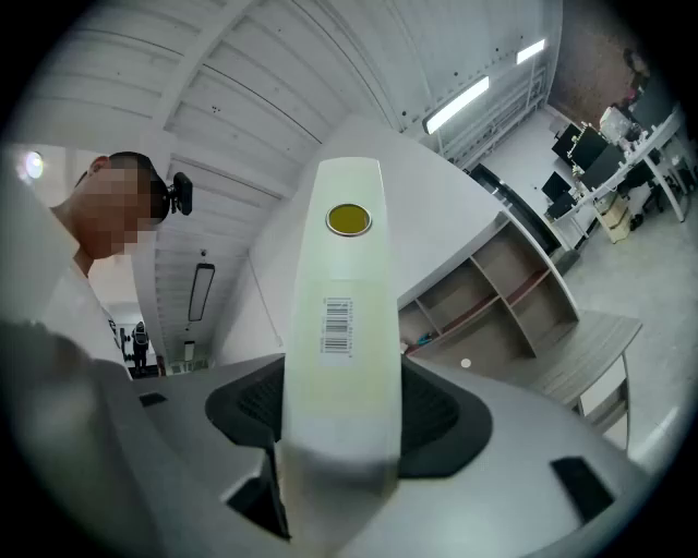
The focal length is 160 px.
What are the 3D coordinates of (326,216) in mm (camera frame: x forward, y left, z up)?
(103, 14, 38)

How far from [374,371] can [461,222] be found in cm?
97.4

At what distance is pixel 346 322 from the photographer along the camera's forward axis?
0.081 meters

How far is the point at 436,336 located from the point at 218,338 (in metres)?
4.234

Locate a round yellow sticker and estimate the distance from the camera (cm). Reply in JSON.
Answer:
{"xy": [350, 219], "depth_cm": 10.1}

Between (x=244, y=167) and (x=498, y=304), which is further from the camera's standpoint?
(x=244, y=167)

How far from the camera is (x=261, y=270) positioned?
1877 millimetres

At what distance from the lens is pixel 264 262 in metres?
1.847

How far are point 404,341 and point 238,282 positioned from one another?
99.44 inches

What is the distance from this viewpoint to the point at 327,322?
82 mm

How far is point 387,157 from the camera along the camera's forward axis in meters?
1.029

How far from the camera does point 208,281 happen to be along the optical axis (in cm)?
162.7

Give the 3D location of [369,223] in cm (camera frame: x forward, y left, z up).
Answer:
(10.0, -1.3, 3.2)

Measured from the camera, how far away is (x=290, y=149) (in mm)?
1370

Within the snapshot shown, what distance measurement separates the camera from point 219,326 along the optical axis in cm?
294.6

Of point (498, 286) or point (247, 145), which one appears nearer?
point (498, 286)

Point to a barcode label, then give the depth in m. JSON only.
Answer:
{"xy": [338, 324], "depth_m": 0.081}

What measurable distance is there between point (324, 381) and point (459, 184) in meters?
1.112

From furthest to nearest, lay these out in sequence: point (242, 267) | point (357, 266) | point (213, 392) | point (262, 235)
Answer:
point (242, 267)
point (262, 235)
point (357, 266)
point (213, 392)
